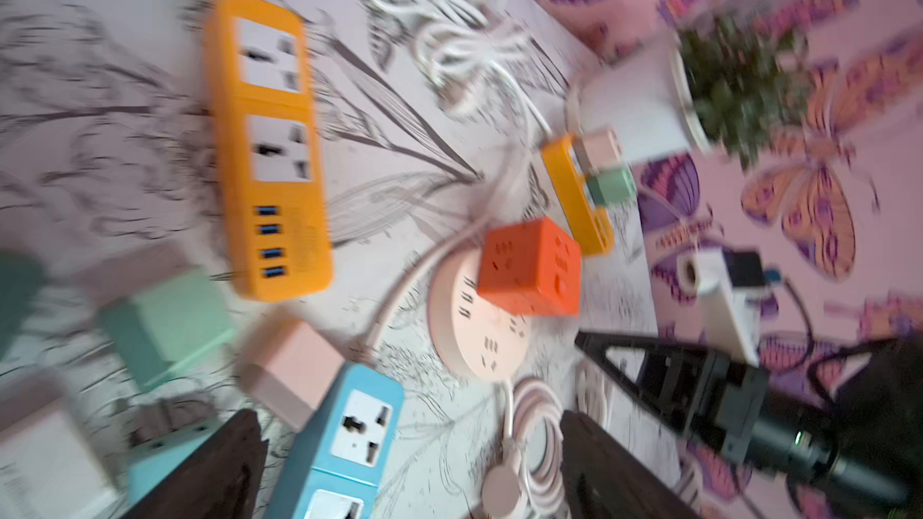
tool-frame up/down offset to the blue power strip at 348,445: down: 10.4 cm
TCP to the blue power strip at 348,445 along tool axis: 6.5 cm
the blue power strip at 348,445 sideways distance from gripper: left: 3.9 cm
